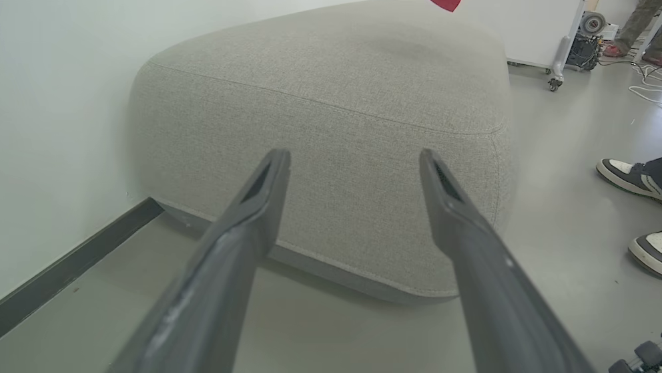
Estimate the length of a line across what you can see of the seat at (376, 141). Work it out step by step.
Actual span ≈ 52.8 cm
Edges: (150, 59), (513, 192)
Span in the image = sqrt((513 - 150)^2 + (192 - 59)^2) = 387 px
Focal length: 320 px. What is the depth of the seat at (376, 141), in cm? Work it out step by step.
Depth = focal length * actual span / span in the image = 320 * 52.8 / 387 = 43.7 cm
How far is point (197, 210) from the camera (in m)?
0.50
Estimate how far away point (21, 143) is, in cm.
38.6
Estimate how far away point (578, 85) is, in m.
1.72
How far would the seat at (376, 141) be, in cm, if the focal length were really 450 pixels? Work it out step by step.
Depth = focal length * actual span / span in the image = 450 * 52.8 / 387 = 61.4 cm
